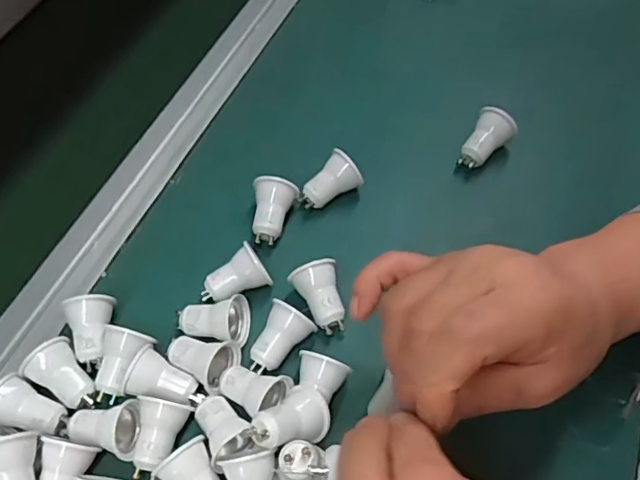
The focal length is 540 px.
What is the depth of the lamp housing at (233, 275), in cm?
36.7
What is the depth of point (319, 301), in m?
0.341
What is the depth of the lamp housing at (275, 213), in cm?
39.4
